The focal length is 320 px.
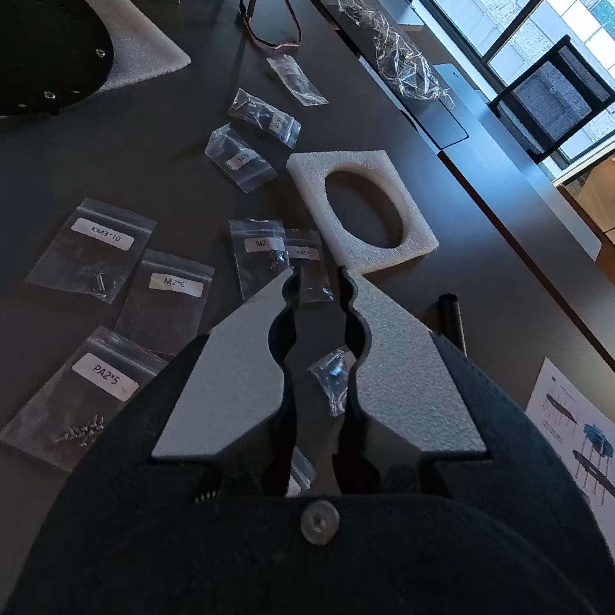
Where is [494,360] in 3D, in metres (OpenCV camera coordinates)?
(0.178, 0.049, 0.296)

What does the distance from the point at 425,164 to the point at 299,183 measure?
0.657 feet

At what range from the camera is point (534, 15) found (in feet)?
7.665

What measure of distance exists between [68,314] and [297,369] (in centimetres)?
12.9

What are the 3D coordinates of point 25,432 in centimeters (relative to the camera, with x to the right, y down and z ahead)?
(-12.4, 5.5, 15.2)

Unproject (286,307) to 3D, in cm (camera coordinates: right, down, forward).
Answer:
(-0.7, 0.0, 10.7)

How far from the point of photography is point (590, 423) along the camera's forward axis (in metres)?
0.310

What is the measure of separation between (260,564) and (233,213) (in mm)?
226

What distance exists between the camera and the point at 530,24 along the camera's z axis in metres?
2.379

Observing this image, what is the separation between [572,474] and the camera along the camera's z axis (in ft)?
0.901

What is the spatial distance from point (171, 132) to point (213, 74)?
89 millimetres

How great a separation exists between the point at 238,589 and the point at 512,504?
0.151 ft

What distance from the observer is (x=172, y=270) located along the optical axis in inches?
8.08

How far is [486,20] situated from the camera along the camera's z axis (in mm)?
2547

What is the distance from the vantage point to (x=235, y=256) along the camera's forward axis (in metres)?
0.227

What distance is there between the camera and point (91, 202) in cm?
20.1

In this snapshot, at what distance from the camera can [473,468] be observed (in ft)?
0.199
